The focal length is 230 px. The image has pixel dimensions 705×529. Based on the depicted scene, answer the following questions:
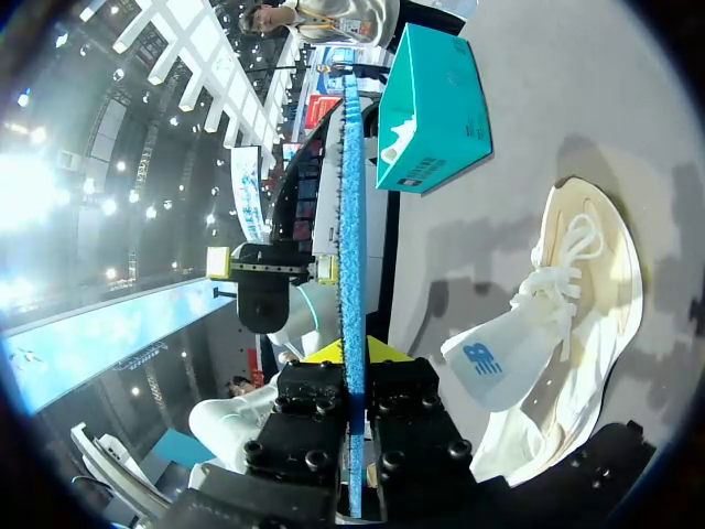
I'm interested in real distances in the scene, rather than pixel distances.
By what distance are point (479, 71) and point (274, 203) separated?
2.509 m

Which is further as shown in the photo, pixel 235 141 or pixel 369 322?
pixel 235 141

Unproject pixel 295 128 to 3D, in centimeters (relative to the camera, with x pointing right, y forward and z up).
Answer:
(-193.7, 639.4, 392.4)

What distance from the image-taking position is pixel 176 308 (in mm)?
4622

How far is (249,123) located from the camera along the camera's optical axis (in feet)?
20.756

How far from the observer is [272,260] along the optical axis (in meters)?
0.258

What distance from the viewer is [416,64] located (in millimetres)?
291

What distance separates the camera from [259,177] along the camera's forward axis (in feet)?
20.212

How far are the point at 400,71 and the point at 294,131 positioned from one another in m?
7.129

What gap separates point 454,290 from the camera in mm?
441

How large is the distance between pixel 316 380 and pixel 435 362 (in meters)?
0.492

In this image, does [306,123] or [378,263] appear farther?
[306,123]

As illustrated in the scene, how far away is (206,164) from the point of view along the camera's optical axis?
533.1cm

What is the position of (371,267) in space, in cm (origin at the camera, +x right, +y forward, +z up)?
(15.5, 258.0, -14.6)

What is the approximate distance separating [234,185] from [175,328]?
4.443 metres

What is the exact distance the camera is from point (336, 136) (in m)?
2.524

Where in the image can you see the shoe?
(573, 332)

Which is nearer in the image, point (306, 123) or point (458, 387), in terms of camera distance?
point (458, 387)
